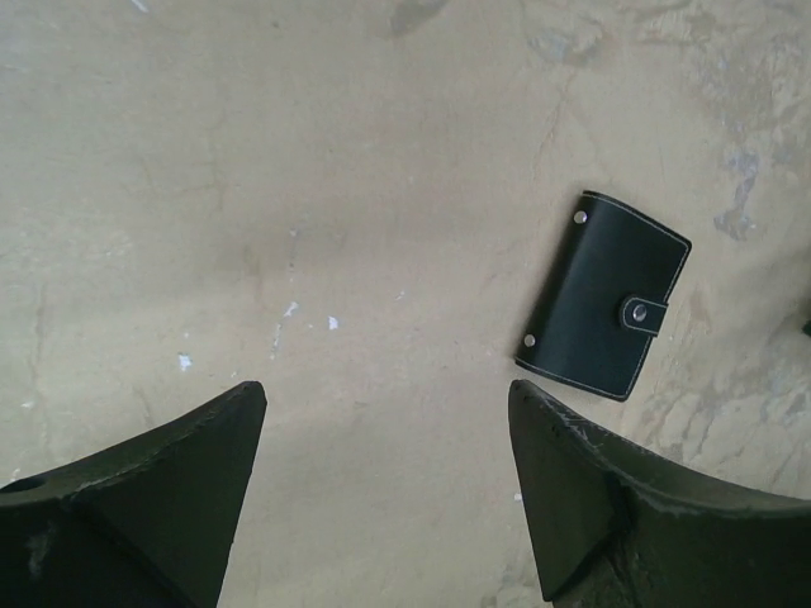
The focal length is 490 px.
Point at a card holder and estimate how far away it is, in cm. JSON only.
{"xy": [598, 316], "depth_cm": 27.6}
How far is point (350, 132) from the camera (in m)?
0.232
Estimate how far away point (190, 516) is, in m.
0.096
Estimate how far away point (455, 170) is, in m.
0.252
